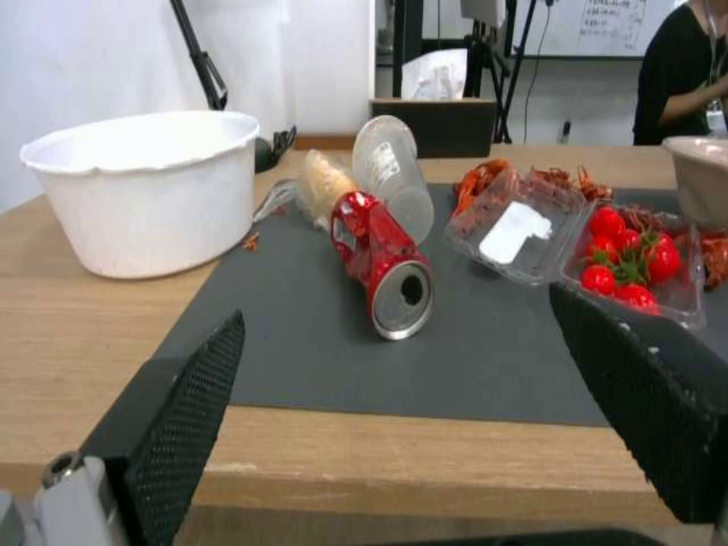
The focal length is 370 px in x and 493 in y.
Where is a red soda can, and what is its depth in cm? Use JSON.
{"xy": [380, 256], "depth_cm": 27.9}
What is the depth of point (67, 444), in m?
0.229
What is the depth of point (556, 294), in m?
0.115
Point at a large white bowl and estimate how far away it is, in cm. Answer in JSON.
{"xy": [150, 192], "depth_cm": 32.7}
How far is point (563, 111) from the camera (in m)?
2.663
